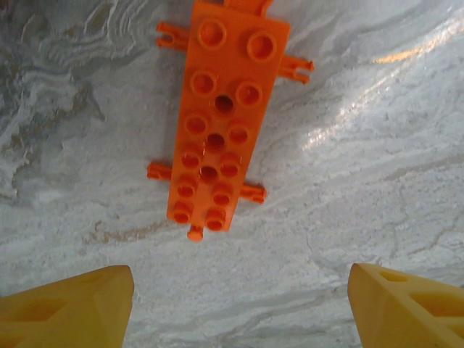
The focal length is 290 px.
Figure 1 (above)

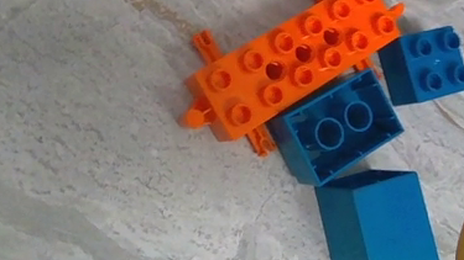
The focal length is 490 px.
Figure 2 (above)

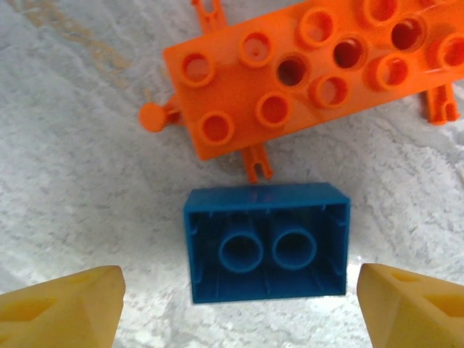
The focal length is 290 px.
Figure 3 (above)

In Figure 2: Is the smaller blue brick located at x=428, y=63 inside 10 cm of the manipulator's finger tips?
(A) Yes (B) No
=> B
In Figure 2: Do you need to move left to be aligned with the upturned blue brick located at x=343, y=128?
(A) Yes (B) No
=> B
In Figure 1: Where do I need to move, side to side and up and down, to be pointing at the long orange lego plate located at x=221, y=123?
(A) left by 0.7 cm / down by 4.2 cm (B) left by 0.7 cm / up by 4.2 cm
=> B
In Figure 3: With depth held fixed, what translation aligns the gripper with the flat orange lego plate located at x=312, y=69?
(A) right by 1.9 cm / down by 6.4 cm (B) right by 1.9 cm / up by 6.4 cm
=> B
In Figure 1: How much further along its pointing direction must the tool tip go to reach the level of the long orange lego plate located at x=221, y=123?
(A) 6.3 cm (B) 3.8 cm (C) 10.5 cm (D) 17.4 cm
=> B
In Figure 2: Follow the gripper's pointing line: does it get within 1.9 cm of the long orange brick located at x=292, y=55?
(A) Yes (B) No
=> B
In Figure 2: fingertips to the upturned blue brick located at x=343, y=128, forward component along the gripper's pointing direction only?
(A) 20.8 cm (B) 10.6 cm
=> B
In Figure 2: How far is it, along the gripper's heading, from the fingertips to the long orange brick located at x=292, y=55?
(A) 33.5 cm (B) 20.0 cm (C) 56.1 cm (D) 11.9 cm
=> D
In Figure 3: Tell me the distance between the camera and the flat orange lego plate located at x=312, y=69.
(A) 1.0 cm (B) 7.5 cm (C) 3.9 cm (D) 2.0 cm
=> B
